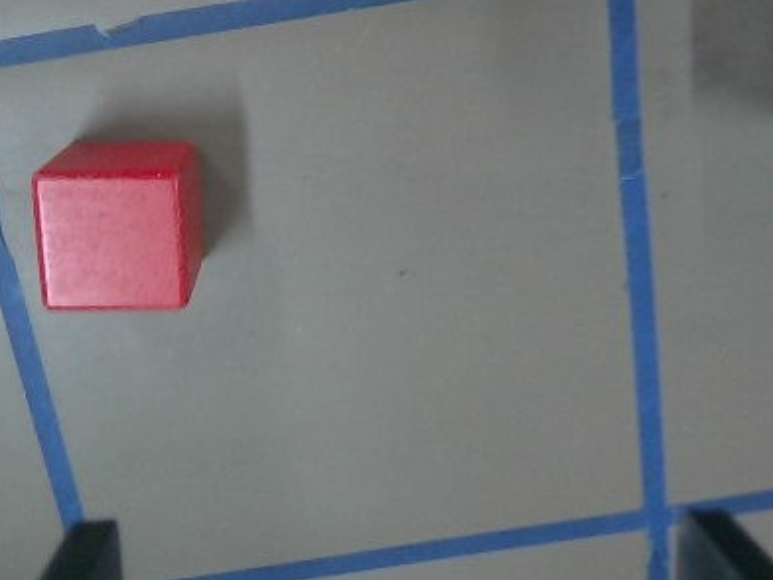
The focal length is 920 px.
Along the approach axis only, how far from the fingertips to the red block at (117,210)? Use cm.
14 centimeters
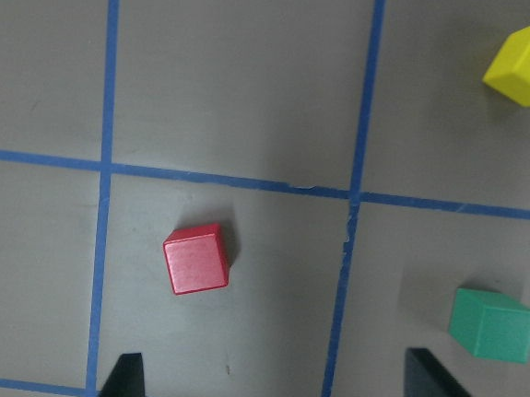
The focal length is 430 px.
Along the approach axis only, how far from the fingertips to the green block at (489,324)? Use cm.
20 centimeters
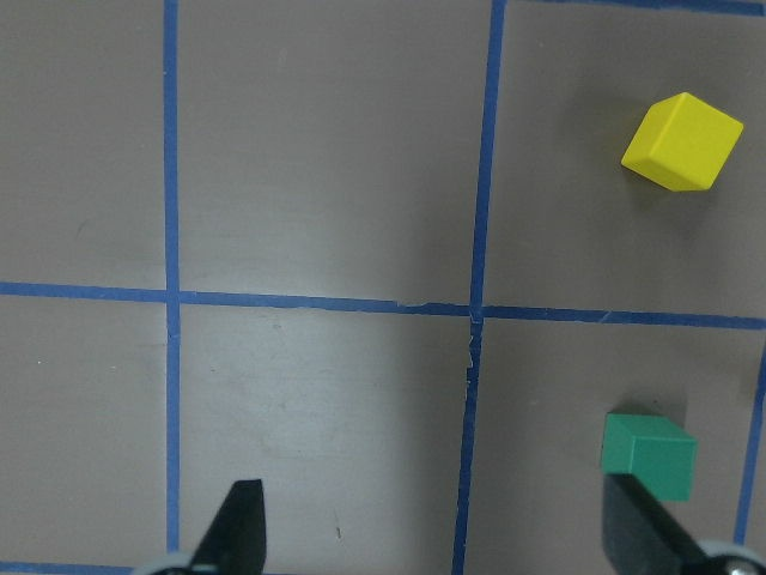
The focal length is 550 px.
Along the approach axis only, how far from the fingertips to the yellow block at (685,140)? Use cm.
24 centimeters
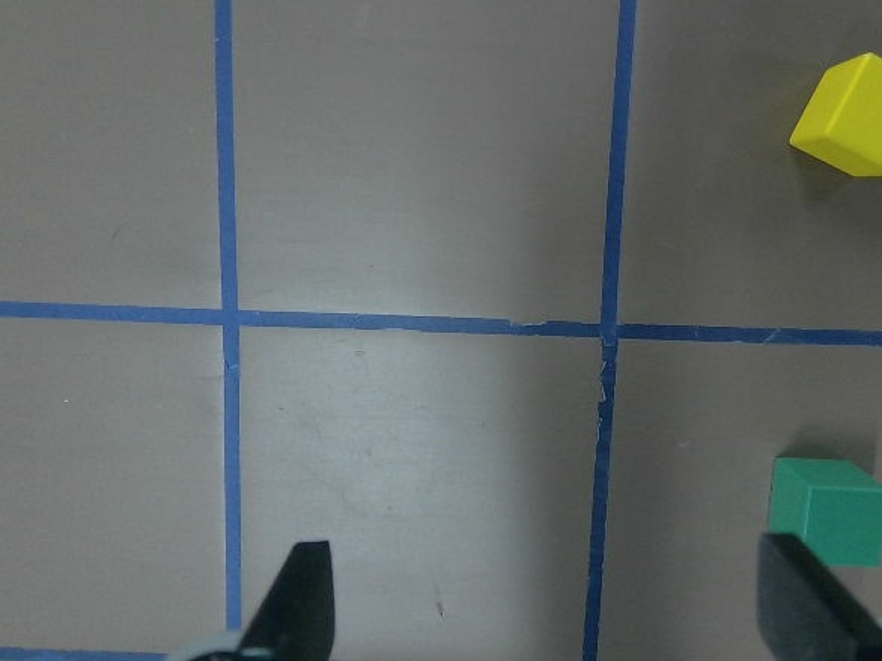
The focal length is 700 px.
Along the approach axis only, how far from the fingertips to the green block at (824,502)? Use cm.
24 centimeters
